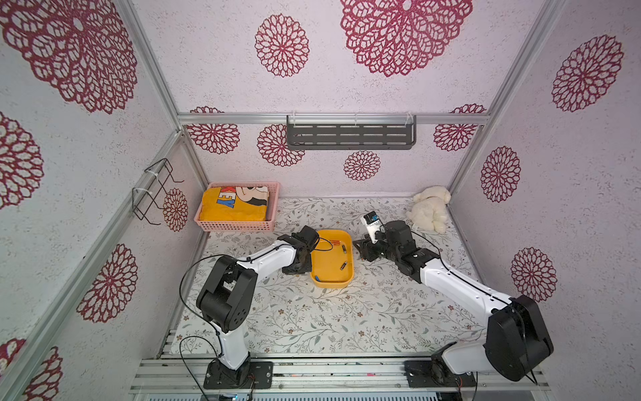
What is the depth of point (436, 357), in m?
0.68
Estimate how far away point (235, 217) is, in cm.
106.2
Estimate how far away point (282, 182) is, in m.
1.21
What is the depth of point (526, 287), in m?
0.82
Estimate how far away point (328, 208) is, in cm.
120.3
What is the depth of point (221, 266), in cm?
51.0
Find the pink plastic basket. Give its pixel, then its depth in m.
(224, 206), 1.092 m
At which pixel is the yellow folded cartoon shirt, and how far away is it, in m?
(250, 203), 1.121 m
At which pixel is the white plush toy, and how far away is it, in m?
(429, 211), 1.053 m
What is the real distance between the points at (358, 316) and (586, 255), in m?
0.64
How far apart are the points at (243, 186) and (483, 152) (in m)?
1.07
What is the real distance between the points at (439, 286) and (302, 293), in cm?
51.0
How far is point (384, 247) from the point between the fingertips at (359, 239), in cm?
14.5
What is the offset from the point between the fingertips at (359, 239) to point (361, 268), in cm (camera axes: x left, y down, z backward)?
-3.2, 12.6, -13.4
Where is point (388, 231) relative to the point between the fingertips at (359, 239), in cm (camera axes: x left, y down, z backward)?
-5.0, -3.5, 18.9
